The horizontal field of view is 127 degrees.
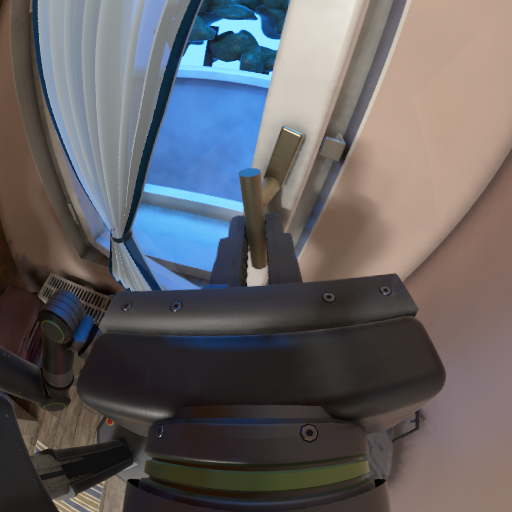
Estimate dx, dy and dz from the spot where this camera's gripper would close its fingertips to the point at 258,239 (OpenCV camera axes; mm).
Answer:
(1, 10, -19)

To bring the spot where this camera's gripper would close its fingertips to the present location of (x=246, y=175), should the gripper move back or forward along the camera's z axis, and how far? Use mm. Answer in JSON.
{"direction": "back", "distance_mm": 47}

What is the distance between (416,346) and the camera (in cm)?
5.0

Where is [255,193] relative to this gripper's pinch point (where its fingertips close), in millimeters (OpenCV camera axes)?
(-1, -13, -41)

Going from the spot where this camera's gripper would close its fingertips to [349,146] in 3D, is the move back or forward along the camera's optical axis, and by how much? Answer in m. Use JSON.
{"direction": "forward", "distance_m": 0.051}

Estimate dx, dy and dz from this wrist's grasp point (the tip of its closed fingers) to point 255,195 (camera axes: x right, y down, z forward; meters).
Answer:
(-0.001, -0.012, -0.040)

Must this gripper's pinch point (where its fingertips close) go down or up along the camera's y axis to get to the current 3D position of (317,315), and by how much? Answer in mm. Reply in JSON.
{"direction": "down", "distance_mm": 38}

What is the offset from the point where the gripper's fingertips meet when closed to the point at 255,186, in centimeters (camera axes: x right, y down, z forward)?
(-0.1, -1.6, -4.4)

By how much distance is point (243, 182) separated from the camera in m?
0.118

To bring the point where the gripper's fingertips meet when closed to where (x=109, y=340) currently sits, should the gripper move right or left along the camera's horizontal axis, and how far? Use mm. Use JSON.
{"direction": "left", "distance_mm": 48}

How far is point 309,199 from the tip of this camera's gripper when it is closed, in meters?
0.182

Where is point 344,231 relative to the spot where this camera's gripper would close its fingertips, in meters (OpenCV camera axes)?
(0.120, -0.013, 0.137)

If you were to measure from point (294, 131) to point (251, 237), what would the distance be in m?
0.070

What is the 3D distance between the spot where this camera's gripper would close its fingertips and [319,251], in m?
0.198

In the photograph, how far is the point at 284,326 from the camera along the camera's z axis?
0.209 ft

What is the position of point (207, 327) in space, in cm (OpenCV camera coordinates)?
(-1.4, 2.1, 6.6)

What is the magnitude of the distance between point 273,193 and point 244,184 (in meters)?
0.029

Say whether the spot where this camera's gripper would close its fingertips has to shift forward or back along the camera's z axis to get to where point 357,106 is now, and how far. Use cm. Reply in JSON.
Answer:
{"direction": "forward", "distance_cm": 3.7}

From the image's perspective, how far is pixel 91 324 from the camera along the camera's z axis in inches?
11.54

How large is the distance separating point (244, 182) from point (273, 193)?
0.099 feet
